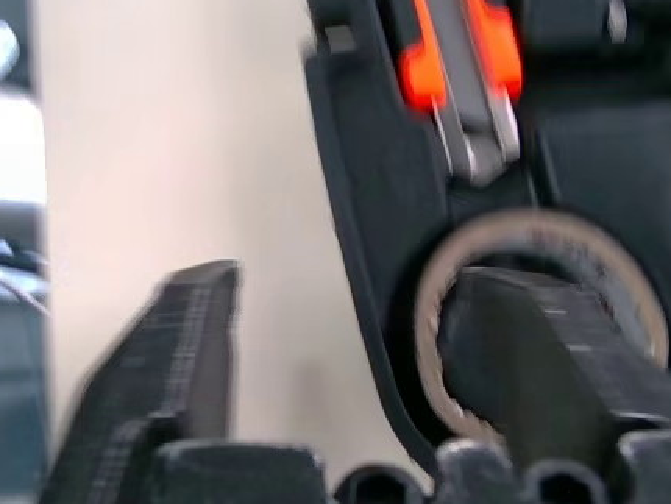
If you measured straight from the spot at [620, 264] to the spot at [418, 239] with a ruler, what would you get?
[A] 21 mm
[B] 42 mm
[B] 42 mm
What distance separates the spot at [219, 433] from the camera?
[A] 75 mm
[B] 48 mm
[A] 75 mm
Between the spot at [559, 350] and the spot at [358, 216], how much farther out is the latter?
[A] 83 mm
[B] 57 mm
[B] 57 mm
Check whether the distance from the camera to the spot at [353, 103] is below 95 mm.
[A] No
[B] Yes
[A] No
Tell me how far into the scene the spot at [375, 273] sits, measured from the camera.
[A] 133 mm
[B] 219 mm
[A] 133 mm
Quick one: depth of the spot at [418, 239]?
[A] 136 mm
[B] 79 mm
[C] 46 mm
[A] 136 mm
